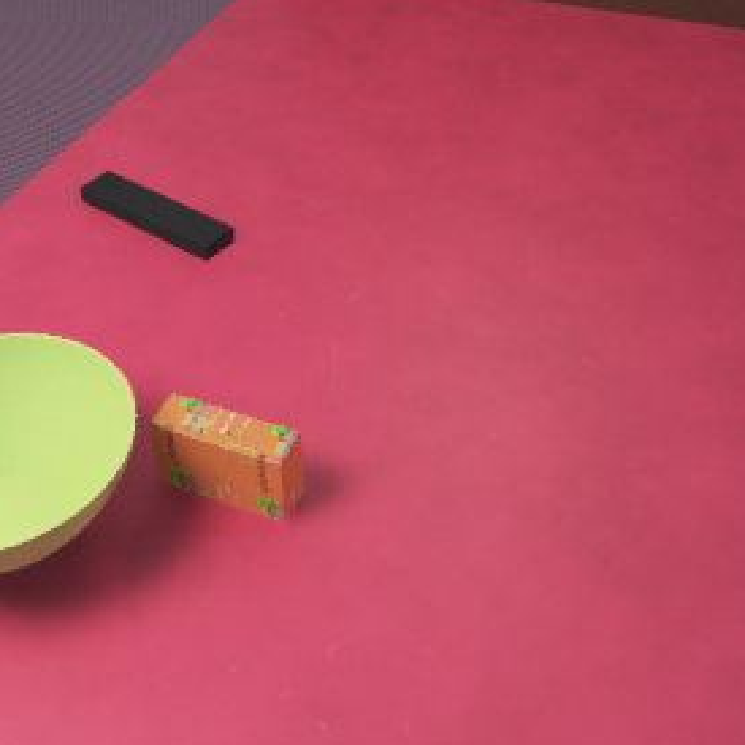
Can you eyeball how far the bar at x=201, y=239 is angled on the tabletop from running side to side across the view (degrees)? 36 deg
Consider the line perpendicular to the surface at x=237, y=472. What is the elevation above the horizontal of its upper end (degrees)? 0 deg
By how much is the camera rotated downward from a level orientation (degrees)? 43 deg
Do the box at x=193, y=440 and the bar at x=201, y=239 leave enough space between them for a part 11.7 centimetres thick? yes
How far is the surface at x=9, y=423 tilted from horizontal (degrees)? 50 deg
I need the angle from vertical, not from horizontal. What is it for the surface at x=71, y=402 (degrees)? 34 deg
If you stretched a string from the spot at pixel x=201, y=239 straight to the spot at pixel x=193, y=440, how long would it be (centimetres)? 24.8 centimetres
